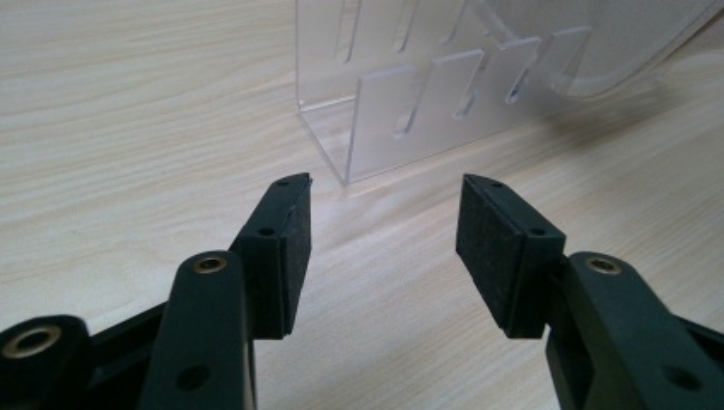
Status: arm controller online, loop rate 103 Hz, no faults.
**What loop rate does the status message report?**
103 Hz.

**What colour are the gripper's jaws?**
The gripper's jaws are black.

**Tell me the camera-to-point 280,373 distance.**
0.143 meters

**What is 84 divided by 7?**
12.

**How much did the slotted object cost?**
Can't tell from the photo.

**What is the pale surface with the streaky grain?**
A wood-look tabletop.

